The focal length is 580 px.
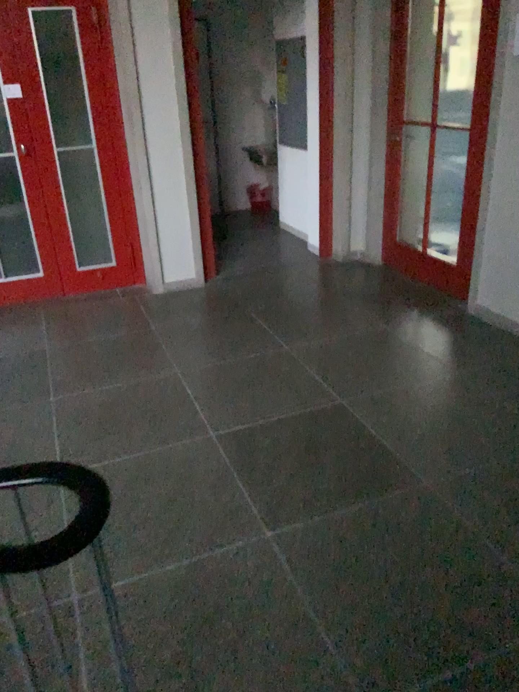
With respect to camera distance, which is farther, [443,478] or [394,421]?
[394,421]

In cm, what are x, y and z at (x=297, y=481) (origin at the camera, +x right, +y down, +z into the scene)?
(16, 57, 233)

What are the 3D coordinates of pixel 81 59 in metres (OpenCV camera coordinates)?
(-1.21, -1.90, 3.94)

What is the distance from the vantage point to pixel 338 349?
3396 millimetres

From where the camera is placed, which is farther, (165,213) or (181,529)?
(165,213)

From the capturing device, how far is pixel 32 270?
4324 millimetres

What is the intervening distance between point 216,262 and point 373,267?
131 cm

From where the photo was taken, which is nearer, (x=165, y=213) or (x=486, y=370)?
(x=486, y=370)

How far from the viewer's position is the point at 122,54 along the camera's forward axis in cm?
387

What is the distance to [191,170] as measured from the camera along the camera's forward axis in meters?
4.27

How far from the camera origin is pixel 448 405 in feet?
9.10

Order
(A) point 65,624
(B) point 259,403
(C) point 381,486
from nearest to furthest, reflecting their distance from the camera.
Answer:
(A) point 65,624, (C) point 381,486, (B) point 259,403

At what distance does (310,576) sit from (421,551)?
0.39 metres

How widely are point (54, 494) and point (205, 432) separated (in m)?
0.71

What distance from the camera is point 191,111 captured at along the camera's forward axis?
418 cm

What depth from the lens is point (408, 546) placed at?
6.51 ft

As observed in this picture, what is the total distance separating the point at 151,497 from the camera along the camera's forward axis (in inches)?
89.7

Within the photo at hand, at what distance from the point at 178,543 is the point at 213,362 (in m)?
1.39

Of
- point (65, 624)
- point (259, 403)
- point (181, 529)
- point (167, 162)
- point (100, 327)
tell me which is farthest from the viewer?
point (167, 162)

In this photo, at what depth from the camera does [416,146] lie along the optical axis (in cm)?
420

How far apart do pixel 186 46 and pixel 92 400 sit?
259 centimetres

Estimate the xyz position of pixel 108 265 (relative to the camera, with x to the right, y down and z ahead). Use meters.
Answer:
(-1.18, -0.58, 4.53)

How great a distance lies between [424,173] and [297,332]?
1.58 m
